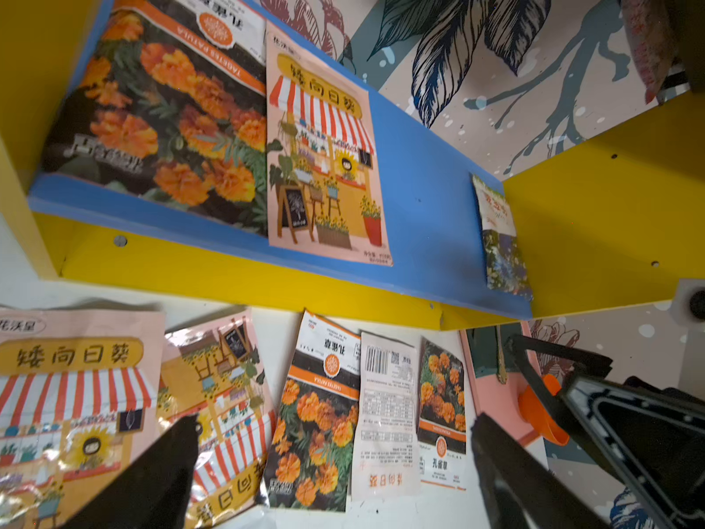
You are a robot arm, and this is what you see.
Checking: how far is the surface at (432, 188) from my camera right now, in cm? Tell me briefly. The surface at (432, 188) sits about 33.0 centimeters away.
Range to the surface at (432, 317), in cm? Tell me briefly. The camera is 49.7 centimeters from the surface at (432, 317).
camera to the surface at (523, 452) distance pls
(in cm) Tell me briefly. It's roughly 8.0 centimeters from the lens.
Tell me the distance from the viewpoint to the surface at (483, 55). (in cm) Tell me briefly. Close to 46.4 centimeters.
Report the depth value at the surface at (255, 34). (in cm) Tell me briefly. 21.5 centimeters, roughly.
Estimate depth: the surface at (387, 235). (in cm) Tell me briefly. I'd say 25.7 centimeters.
